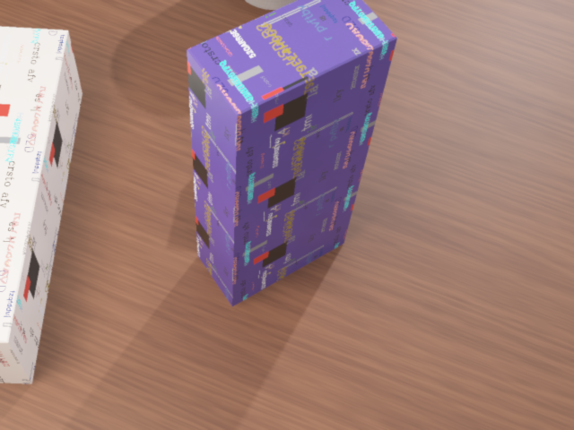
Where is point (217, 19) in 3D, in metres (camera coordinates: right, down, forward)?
(-0.052, -0.146, 0.641)

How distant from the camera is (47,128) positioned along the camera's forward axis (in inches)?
19.84

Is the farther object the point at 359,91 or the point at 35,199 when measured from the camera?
the point at 35,199

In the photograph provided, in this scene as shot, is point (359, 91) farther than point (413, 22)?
No

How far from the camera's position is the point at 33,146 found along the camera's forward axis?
497mm

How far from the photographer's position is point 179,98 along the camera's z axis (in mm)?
602

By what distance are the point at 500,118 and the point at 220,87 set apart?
307mm

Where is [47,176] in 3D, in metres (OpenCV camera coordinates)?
(-0.141, -0.023, 0.507)

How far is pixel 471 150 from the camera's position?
596 millimetres

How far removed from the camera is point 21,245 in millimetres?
465

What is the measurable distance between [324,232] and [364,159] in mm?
67

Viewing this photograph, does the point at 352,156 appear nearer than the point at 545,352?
Yes

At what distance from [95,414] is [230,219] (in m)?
0.145

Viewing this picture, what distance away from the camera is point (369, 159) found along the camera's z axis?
58.7 centimetres

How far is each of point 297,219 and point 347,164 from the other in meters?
0.043

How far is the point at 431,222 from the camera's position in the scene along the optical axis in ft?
1.853

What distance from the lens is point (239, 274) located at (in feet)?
1.611
